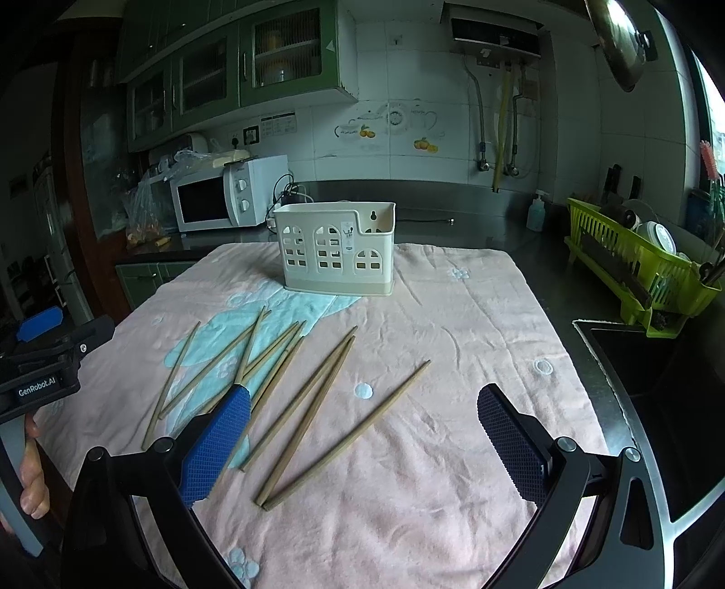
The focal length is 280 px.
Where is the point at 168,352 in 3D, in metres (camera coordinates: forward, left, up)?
(0.343, 0.290, -0.066)

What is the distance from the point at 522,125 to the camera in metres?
0.821

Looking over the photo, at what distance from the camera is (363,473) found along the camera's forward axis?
0.210 meters

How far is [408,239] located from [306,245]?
1.312ft

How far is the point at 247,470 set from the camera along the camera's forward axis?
0.681 ft

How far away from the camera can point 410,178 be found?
3.529 feet

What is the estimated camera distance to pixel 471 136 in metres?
0.922

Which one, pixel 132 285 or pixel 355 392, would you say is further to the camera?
pixel 132 285

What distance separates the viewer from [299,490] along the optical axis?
0.195m

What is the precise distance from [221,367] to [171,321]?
0.185 meters

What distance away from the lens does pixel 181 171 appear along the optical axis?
845mm

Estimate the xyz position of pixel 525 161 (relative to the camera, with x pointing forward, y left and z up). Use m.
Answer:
(0.904, -0.688, 0.613)

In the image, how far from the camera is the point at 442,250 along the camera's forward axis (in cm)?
62.9

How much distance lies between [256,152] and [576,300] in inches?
53.25

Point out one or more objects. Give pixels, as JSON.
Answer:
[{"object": "green dish rack", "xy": [644, 267]}, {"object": "sink", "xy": [644, 363]}]

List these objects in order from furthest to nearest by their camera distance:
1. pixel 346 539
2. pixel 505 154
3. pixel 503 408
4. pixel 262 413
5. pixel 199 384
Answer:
pixel 505 154 → pixel 199 384 → pixel 262 413 → pixel 346 539 → pixel 503 408

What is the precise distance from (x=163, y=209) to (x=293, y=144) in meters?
0.704

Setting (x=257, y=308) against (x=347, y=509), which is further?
(x=257, y=308)
